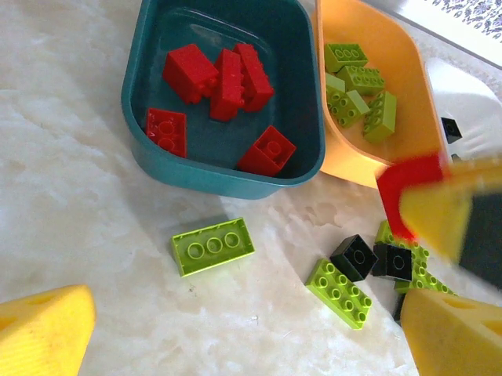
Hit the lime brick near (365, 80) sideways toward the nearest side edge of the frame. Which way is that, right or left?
right

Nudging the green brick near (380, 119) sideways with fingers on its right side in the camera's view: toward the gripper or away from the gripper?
toward the gripper

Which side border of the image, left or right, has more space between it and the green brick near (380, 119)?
left

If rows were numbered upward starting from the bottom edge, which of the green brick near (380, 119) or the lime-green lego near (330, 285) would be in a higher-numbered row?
the green brick

